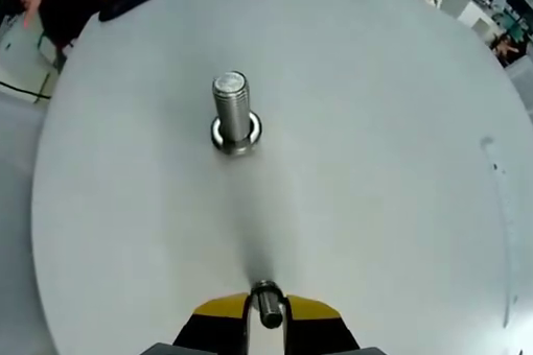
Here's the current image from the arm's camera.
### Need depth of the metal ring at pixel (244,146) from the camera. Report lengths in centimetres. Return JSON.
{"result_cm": 14.5}

